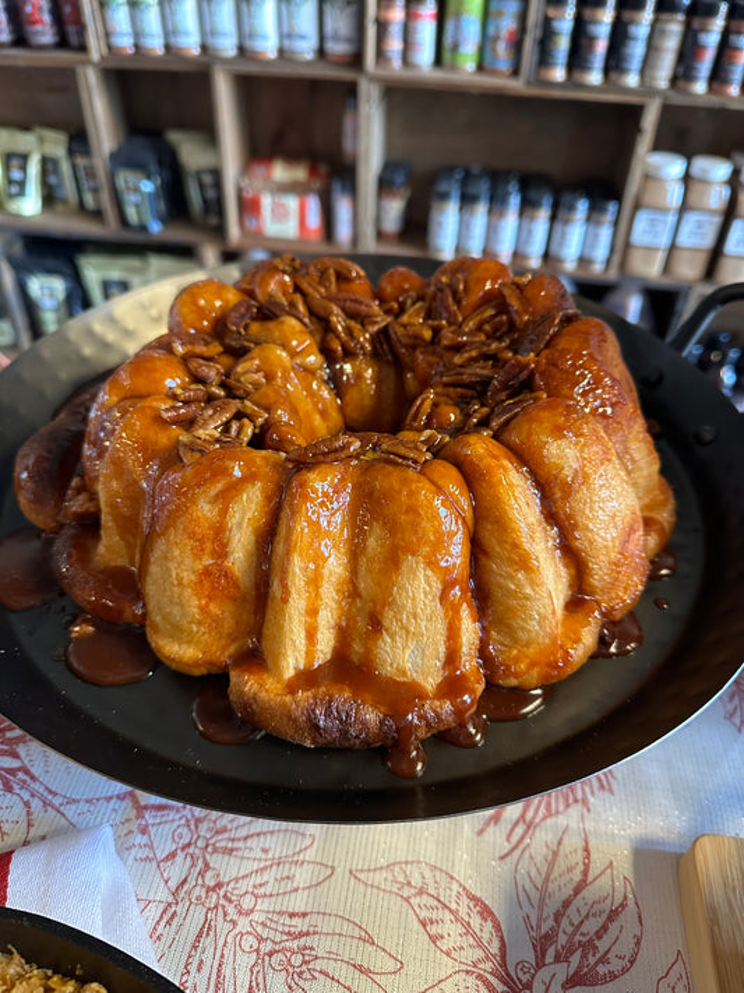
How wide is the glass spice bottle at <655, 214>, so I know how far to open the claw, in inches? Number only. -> 1.8
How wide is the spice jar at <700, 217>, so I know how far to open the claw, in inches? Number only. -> 1.8
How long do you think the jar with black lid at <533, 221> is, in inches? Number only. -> 4.3
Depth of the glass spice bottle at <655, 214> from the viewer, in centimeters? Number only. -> 118.3
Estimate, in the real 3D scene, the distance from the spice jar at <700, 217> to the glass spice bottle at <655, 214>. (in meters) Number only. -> 0.049
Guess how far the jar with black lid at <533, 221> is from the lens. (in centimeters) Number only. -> 120.9
